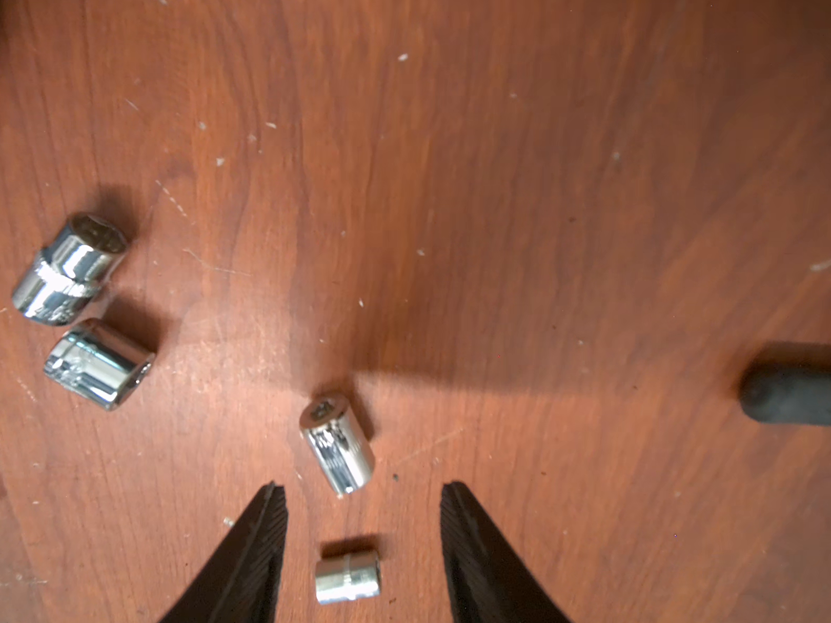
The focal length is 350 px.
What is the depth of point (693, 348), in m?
0.117
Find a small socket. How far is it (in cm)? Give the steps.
Pixel: (347, 575)
Edges: (314, 583), (379, 572)
Span in pixels = √((379 − 314)² + (583 − 572)²) = 66 px
Real span ≈ 2.6 cm
Distance from the camera = focal length × real span / span in pixels = 350 × 2.6 / 66 = 13.8 cm
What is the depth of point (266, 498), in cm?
8.8
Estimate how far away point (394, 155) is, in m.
0.097
